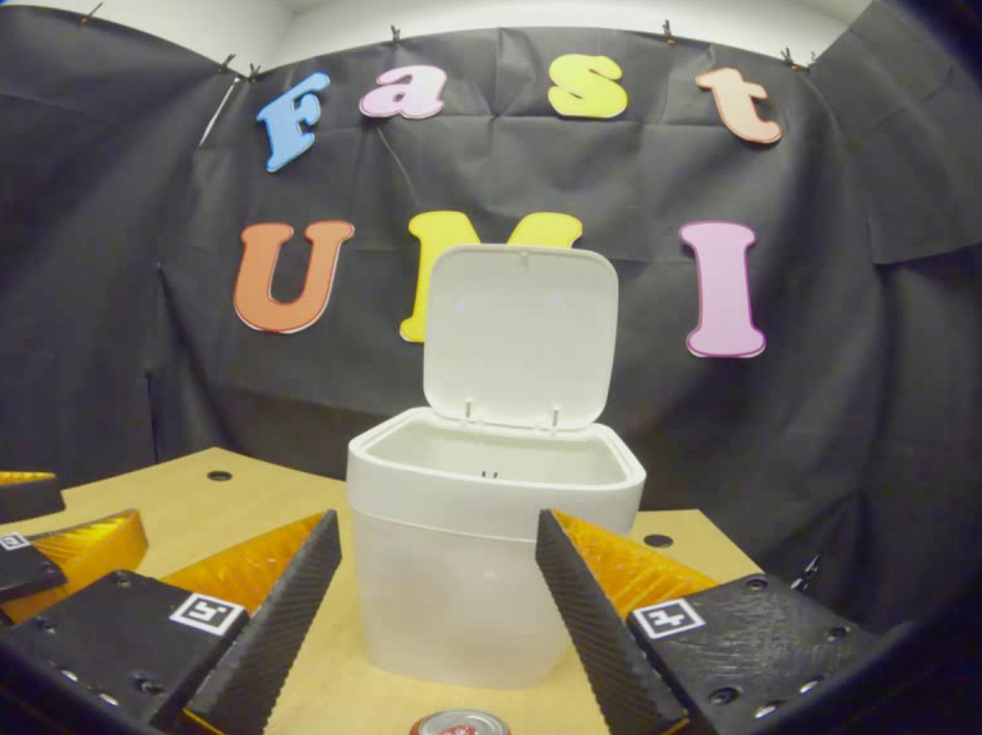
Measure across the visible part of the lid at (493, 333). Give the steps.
Physical size ≈ 19.3 cm
Edges: (426, 328), (613, 343)
Apparent size = √((613 − 426)² + (343 − 328)²) = 188 px
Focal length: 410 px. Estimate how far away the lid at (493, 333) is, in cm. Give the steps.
Distance = focal length × physical size / apparent size = 410 × 19.3 / 188 = 42.1 cm
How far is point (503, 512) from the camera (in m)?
0.226
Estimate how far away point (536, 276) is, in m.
0.395
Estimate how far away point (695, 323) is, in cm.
67.1
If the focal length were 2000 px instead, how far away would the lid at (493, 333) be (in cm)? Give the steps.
Distance = focal length × physical size / apparent size = 2000 × 19.3 / 188 = 205.3 cm
